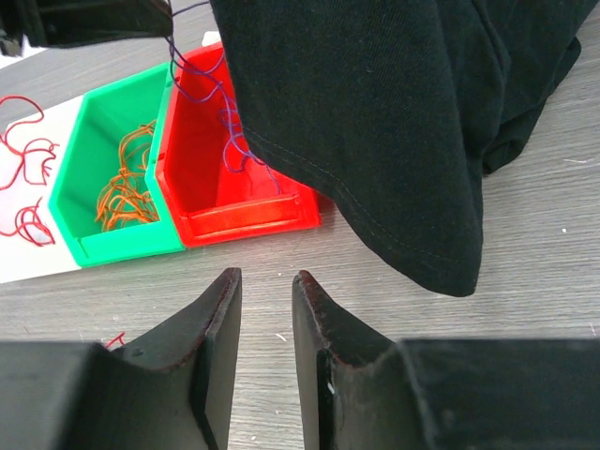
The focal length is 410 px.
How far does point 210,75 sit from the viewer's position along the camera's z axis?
0.38 metres

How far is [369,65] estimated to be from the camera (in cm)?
11.1

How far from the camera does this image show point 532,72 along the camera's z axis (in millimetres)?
239

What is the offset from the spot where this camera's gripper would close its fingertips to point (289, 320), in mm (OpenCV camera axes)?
(5, 52, 157)

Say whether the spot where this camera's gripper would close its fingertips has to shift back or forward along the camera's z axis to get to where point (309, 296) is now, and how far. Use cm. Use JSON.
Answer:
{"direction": "back", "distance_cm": 3.6}

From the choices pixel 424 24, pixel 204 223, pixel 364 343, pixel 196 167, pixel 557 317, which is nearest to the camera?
pixel 364 343

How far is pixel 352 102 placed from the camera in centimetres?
12.2

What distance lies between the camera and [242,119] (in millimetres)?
163

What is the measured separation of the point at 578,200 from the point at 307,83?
0.23 m

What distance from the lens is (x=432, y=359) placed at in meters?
0.03

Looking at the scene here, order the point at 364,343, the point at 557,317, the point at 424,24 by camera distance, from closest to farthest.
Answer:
the point at 364,343 < the point at 424,24 < the point at 557,317

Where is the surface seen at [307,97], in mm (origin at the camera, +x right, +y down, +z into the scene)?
(2, -42, 133)

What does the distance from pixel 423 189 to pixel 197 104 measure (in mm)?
297

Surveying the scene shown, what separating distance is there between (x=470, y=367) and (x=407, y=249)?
12.4cm

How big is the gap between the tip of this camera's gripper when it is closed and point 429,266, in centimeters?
6.3

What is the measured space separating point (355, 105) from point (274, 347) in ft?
0.73

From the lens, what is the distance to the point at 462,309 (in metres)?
0.27

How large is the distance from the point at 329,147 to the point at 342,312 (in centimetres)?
6.5

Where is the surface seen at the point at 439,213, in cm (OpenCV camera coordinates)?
(4.6, -0.4, 13.7)

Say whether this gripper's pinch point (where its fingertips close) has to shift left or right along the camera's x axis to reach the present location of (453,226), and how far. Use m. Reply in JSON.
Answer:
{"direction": "right", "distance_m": 0.065}

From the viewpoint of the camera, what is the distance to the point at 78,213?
37.1 cm

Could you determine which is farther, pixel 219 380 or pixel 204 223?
pixel 204 223

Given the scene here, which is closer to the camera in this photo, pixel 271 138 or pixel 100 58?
pixel 271 138

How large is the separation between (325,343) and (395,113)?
0.07m

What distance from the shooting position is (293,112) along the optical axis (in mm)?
143

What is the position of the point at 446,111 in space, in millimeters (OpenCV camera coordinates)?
(40, -31, 115)

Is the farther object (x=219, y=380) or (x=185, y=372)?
(x=219, y=380)
